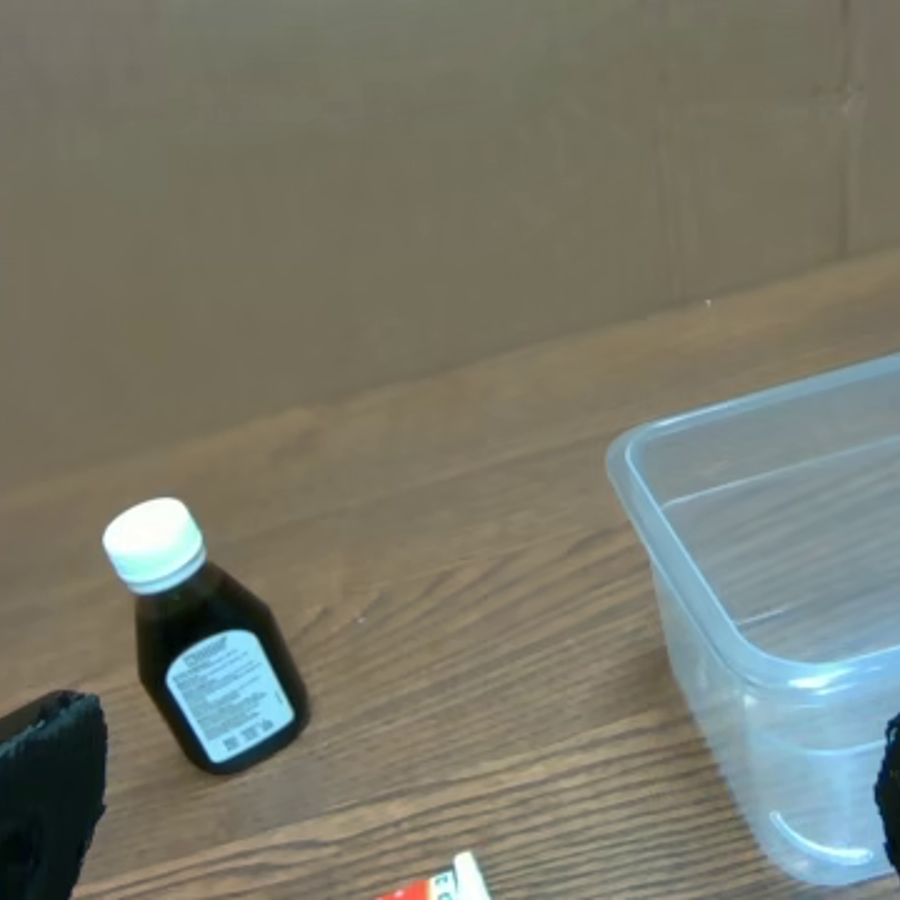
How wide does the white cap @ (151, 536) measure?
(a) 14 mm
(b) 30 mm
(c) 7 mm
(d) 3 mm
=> (b)
